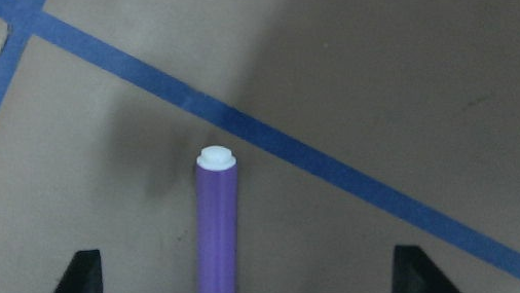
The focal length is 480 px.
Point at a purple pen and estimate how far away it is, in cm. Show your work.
Position in the image: (217, 162)
Opposite edges: (197, 239), (235, 239)
Size in pixels = 235 - 197 = 38 px
True size: about 1.5 cm
Depth = focal length * true size / size in pixels = 480 * 1.5 / 38 = 18.9 cm
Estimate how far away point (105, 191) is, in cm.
19.9
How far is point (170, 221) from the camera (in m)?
0.20
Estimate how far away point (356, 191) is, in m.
0.20
